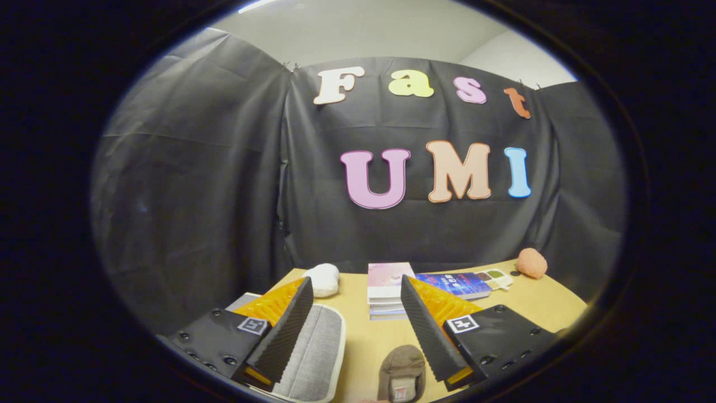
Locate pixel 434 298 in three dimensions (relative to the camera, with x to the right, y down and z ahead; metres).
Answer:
(0.048, 0.069, 0.103)

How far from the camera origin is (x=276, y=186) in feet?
2.696

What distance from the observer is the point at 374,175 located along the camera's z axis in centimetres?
83.2

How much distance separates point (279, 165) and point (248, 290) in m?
0.692

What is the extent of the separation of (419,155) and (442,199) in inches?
10.22

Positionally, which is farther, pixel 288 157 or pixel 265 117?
pixel 288 157

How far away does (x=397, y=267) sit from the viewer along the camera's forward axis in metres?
0.616

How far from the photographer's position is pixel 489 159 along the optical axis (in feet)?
2.461

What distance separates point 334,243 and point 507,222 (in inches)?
36.86

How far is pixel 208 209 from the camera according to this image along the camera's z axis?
457 millimetres

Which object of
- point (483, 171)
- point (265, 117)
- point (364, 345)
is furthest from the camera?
point (483, 171)

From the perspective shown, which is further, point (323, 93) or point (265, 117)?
point (323, 93)

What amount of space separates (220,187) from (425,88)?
3.601 feet

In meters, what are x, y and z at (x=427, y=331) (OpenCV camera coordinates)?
(0.035, 0.077, 0.074)

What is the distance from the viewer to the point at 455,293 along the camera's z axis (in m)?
0.459

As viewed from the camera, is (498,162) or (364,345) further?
(498,162)

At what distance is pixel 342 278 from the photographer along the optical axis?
71.4 centimetres

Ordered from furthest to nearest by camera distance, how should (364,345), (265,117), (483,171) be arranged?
1. (483,171)
2. (265,117)
3. (364,345)

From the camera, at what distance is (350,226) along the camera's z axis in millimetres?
881

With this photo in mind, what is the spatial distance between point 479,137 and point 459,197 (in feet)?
1.288

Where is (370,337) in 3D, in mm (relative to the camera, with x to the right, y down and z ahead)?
(16, 379, 360)

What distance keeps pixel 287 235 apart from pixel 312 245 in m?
0.153

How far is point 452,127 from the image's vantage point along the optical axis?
75.3 cm
